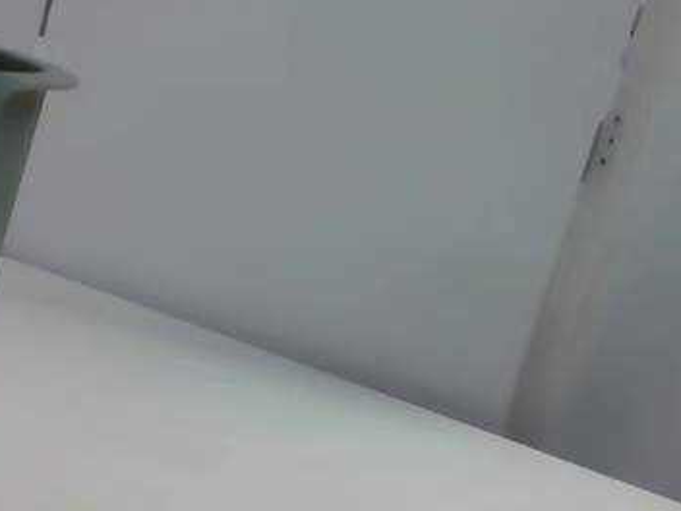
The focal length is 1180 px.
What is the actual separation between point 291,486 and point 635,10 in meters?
0.393

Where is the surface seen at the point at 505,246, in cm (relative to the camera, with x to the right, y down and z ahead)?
(11.2, -0.6, 80.6)

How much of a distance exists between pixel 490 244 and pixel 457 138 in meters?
0.076

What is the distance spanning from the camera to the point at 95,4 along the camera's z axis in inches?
32.31

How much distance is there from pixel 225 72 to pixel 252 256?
0.131 meters

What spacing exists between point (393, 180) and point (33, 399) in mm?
310

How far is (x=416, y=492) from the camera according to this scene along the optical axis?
0.642 m

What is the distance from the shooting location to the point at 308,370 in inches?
31.40

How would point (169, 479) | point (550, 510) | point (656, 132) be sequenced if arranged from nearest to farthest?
point (169, 479)
point (550, 510)
point (656, 132)

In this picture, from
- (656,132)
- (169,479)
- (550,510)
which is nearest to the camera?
(169,479)

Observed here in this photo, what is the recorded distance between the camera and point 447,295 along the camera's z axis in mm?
815

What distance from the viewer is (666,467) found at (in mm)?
834

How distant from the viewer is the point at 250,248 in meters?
0.830

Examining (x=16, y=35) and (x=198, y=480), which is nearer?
(x=198, y=480)

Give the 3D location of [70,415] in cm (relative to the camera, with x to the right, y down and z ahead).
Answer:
(-13.7, 8.1, 59.8)

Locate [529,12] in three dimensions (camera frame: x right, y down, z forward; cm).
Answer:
(12.4, -16.1, 78.3)

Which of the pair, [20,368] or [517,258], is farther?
[517,258]

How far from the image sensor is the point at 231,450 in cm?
61.7

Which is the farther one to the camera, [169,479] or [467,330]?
[467,330]

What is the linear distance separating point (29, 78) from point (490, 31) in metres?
0.540

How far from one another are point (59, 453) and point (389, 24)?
0.387 meters

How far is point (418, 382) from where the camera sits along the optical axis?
826mm

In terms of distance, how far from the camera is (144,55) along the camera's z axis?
2.695 ft
